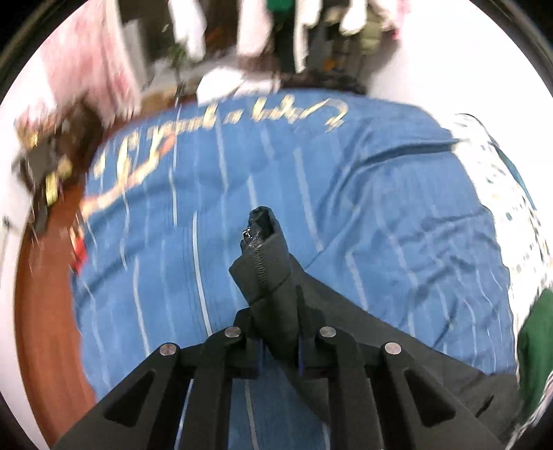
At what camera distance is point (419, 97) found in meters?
0.875

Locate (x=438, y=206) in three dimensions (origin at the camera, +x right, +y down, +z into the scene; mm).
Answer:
(303, -55, 318)

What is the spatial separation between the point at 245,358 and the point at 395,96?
1.614 meters

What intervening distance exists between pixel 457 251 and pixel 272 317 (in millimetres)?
390

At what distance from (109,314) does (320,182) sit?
35.1 cm

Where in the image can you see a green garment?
(533, 342)

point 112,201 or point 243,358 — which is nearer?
point 243,358

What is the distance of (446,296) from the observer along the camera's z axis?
249 mm

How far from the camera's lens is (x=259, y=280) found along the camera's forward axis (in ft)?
0.258

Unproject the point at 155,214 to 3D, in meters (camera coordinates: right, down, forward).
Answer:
(-0.178, -0.031, 0.270)

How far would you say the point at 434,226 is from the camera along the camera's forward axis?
0.302m

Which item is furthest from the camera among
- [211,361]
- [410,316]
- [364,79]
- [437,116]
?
[364,79]

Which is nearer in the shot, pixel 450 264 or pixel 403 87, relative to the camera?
pixel 450 264

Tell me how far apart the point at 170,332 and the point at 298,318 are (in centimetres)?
17.8

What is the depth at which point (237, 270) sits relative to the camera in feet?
0.260

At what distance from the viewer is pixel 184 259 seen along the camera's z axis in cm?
23.2

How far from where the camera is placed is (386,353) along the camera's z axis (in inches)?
2.47

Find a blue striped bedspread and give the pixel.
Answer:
(363, 214)

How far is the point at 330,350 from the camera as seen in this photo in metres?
0.070
